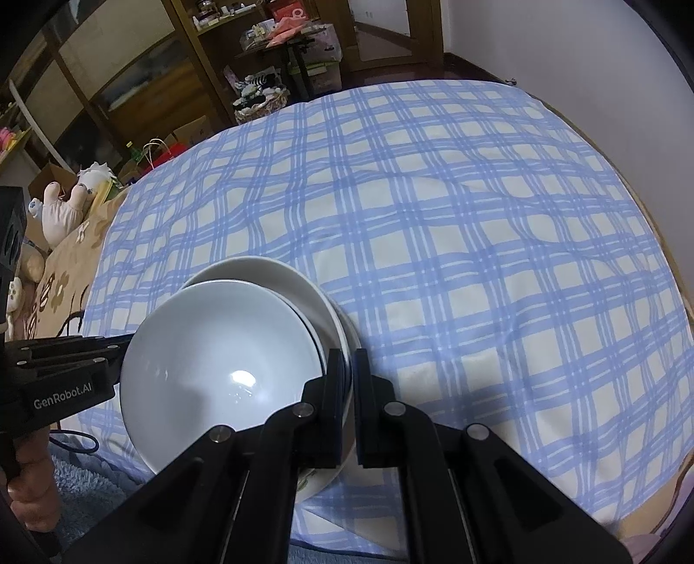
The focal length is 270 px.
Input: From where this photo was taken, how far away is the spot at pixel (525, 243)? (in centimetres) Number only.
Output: 19.1
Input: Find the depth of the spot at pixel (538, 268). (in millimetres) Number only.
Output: 179
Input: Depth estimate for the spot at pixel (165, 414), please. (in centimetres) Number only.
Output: 11.4
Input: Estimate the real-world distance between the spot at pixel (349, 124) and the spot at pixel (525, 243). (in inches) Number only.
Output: 10.9
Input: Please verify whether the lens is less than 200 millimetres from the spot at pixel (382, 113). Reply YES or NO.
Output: NO
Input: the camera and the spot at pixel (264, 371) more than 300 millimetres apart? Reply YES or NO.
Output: NO
